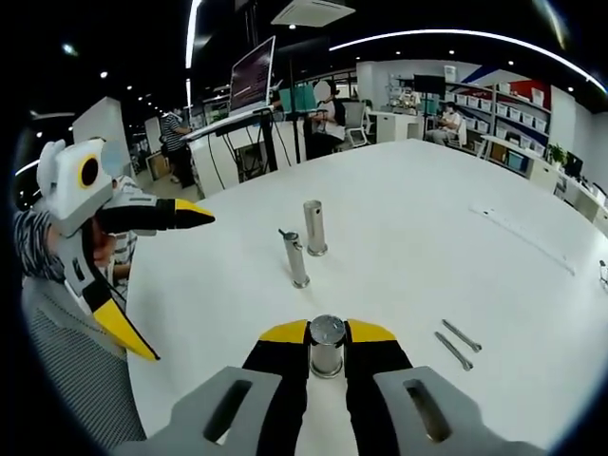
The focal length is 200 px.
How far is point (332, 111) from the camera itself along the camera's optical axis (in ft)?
6.673

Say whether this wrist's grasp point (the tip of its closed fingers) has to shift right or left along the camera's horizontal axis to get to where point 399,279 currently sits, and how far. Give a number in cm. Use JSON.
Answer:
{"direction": "right", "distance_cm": 8.5}

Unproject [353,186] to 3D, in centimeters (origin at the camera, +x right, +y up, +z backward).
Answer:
(7.7, 9.4, -39.7)

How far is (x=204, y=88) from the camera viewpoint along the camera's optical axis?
340.5cm

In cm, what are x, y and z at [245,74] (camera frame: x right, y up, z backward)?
(-25.3, 57.1, -52.5)

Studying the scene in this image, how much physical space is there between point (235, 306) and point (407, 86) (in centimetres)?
587.1

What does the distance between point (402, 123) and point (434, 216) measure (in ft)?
11.502

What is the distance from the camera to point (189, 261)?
0.809 feet

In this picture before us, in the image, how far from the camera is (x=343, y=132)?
86.85 inches

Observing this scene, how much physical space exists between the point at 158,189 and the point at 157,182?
2.532ft

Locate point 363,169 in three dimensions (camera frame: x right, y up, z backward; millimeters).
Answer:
(121, 161, -485)

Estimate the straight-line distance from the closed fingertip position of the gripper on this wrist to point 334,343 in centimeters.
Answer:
3.0

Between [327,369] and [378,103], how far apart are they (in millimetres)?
6266

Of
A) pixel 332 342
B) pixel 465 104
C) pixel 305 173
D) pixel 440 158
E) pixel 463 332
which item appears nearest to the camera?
pixel 332 342

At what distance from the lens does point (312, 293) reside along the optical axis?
0.196 metres

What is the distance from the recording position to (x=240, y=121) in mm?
504

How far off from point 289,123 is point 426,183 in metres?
1.883

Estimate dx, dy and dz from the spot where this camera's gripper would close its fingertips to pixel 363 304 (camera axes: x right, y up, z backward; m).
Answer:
(0.041, -0.006, -0.054)

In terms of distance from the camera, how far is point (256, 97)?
0.504 m

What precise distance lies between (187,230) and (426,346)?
39.1cm

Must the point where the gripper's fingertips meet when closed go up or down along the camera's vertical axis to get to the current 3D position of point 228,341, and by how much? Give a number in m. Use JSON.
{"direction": "down", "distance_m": 0.038}

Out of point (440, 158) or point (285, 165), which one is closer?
point (440, 158)

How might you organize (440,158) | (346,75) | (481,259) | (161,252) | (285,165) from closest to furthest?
(481,259) < (161,252) < (440,158) < (285,165) < (346,75)

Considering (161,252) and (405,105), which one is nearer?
(161,252)

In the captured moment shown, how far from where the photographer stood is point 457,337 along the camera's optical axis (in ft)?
0.429

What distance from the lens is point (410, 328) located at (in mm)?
151
